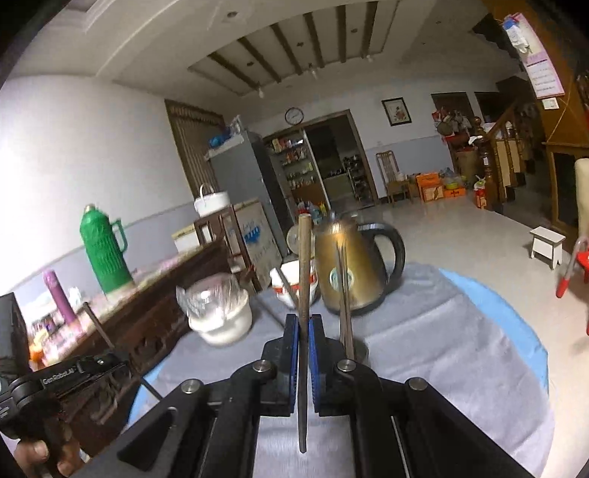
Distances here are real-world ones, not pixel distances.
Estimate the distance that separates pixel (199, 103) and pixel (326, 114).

2.37m.

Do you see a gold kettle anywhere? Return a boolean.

True

